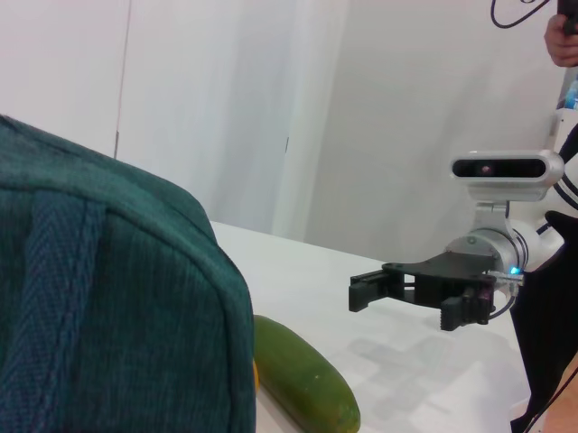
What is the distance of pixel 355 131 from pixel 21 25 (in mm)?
1158

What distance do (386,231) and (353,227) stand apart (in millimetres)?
100

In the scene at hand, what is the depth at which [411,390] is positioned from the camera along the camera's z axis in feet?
1.638

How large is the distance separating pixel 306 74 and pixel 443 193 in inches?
21.19

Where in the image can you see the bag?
[109, 316]

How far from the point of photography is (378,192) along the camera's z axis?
64.50 inches

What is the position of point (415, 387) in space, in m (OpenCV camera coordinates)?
(0.121, 0.154, 0.507)

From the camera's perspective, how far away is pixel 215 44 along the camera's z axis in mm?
953

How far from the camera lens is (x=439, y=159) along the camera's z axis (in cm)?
159.0

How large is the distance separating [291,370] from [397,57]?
1330 millimetres

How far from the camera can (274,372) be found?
42.2 centimetres

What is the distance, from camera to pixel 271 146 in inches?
51.28

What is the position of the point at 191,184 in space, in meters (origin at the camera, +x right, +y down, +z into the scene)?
(-0.166, -0.063, 0.994)

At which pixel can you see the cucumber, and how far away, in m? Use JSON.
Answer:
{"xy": [302, 380], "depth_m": 0.404}

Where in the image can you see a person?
(564,37)

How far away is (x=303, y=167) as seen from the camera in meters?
1.562

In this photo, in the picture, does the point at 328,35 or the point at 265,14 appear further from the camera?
the point at 328,35

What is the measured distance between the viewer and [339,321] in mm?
622

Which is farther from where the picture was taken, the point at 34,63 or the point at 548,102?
the point at 548,102

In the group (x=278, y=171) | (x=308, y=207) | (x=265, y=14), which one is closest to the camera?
(x=265, y=14)
